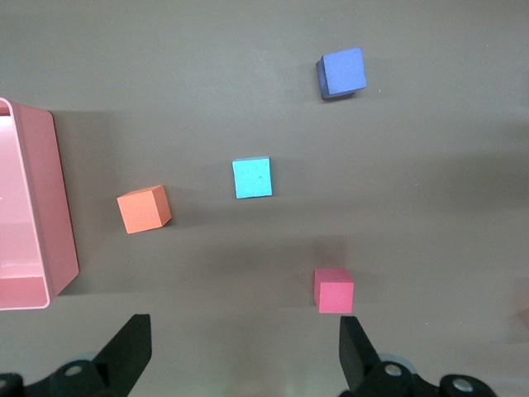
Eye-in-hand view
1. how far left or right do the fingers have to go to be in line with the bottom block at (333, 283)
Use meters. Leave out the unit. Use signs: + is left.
-0.124
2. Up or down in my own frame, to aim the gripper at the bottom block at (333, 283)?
down
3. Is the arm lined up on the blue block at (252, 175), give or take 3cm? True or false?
false
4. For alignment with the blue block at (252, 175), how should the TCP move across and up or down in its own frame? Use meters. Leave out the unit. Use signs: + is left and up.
(0.013, 0.073)
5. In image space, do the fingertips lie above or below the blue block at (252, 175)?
below
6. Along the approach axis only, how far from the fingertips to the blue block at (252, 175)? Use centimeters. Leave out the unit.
35.3
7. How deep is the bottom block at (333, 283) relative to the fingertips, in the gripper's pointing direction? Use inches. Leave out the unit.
14.9
